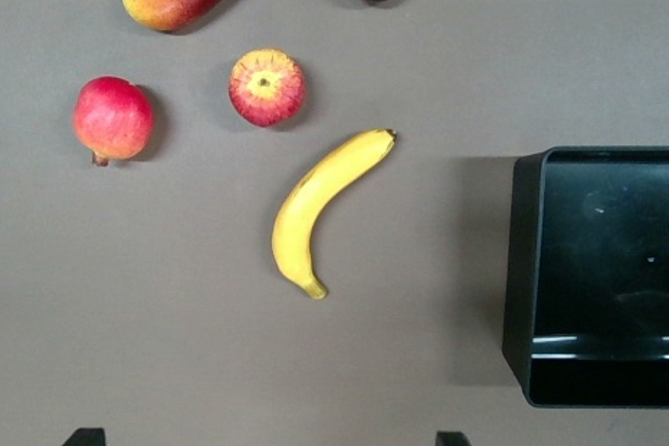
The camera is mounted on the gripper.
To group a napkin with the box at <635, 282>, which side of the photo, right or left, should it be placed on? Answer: right
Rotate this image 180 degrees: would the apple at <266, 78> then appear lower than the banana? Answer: yes
